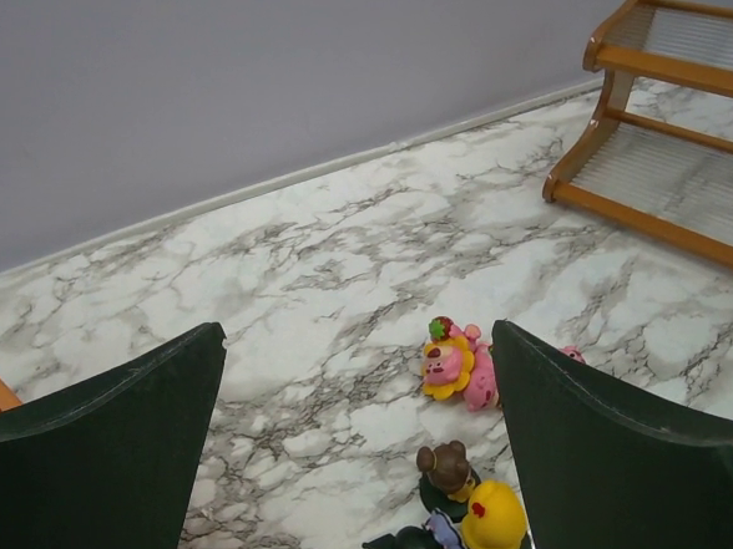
**How far is the surface at (147, 227) from me, looking through this camera (centimetres)? Just the number.**
61.8

**In this picture, how far from the camera is the surface at (402, 128) (centimetres)? Just the number.**
66.9

**need distance the surface at (402, 128) to the surface at (718, 10)
(Unit: centimetres) Just the number.**
36.3

**how much deeper in the frame is the surface at (71, 178) than the surface at (718, 10)
(Unit: centimetres) Just the number.**
9.6

**which is deeper the surface at (157, 333) or the surface at (556, 540)**
surface at (157, 333)

**The surface at (603, 478): less than 10 centimetres from camera? True or false?**
true

**how far is the surface at (603, 478) from the surface at (71, 178) in real life
(Unit: centimetres) Just the number.**
63.6

